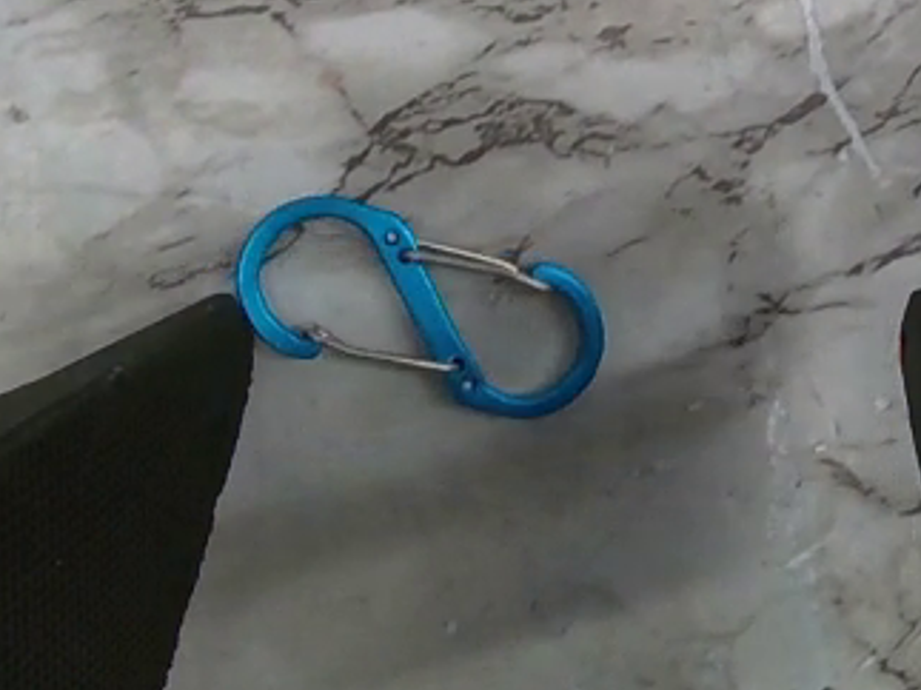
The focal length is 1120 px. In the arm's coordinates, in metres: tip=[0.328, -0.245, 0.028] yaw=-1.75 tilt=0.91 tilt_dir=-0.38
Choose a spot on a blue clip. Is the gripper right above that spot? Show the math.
Blue clip: at (420, 309)
Where the gripper would land: (555, 309)
Error right in the picture ≈ -0.019 m
Error up in the picture ≈ 0.001 m
Picture right, in the arm's axes = (cos(yaw), sin(yaw)) = (cos(-1.75), sin(-1.75)) = (-0.178, -0.984)
Picture up, in the arm's axes = (-sin(yaw), cos(yaw)) = (0.984, -0.178)
Move = error right × picture right + error up × picture up = -0.019 × (-0.178, -0.984) + 0.001 × (0.984, -0.178) = (0.004, 0.019) m
Target = tip + move = (0.328, -0.245) + (0.004, 0.019) = (0.332, -0.226) m
Length of the move = √(0.004² + 0.019²) = 0.019 m
Lined up (within 0.02 m)? 0.019 < 0.02, so yes
